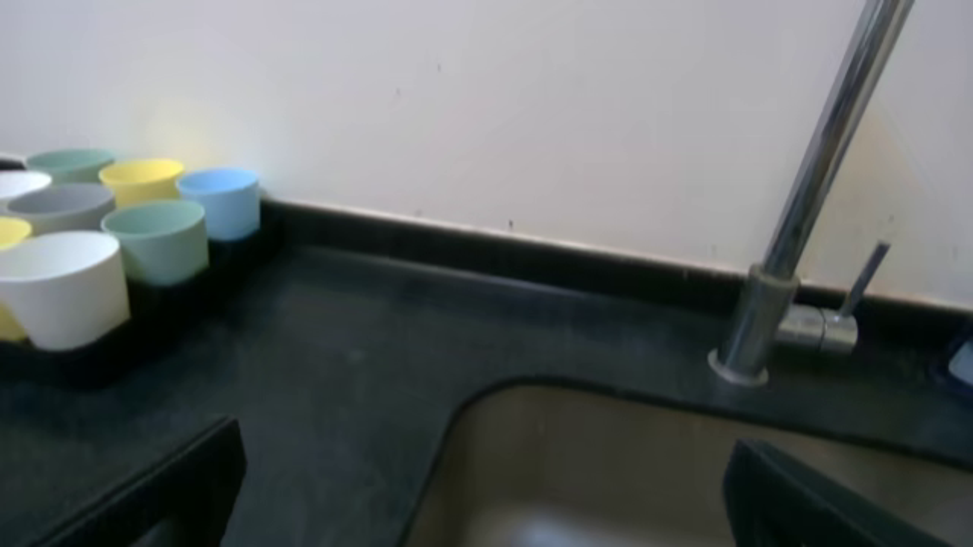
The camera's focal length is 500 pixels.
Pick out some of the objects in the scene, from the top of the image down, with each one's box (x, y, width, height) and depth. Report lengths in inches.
metal faucet: [708, 0, 206, 386], 15.4 in
green cup: [26, 149, 88, 35], 21.3 in
yellow cup: [99, 160, 85, 48], 20.6 in
blue cup: [176, 169, 84, 73], 18.8 in
gray cup: [0, 184, 116, 52], 18.1 in
green cup: [102, 201, 106, 85], 15.6 in
black tray: [0, 207, 283, 182], 15.3 in
white cup: [0, 231, 129, 120], 13.3 in
sink: [404, 386, 569, 161], 13.8 in

